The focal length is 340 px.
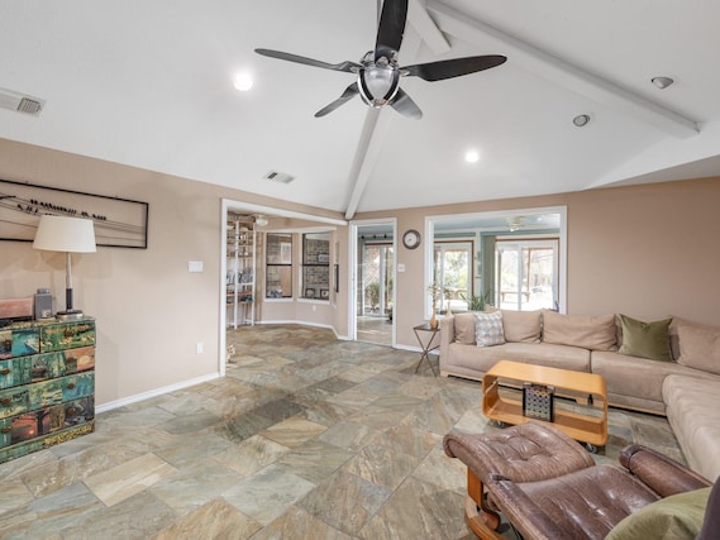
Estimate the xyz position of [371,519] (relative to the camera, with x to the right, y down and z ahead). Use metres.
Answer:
(0.06, 1.38, 1.89)

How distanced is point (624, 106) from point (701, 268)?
2.29 metres

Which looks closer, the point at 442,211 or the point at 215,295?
the point at 215,295

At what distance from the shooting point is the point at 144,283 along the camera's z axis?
11.7 ft

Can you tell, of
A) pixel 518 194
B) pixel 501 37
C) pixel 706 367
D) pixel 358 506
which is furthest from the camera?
pixel 518 194

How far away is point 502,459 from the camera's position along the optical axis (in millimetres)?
1808

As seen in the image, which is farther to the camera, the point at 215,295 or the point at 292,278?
the point at 292,278

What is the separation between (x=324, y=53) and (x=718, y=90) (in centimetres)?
297

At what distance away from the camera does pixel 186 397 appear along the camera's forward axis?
11.8ft

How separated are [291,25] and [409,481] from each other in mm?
3376

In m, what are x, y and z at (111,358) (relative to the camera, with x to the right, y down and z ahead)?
(-2.40, 0.86, 3.29)

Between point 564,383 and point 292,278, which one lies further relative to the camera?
point 292,278

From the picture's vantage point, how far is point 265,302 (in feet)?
26.5

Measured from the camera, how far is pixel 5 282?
8.91 ft

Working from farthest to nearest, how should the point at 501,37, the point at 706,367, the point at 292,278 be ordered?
the point at 292,278, the point at 706,367, the point at 501,37

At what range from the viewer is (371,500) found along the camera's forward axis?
2046 millimetres

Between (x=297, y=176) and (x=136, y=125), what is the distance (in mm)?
2001

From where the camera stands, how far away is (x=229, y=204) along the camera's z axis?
4341 mm

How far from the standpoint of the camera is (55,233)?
106 inches

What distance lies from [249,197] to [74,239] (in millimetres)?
2118

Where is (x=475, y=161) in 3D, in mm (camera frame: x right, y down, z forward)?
(1460, -1383, 4345)

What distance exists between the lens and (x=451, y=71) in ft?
6.84

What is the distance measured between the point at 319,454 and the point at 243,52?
125 inches
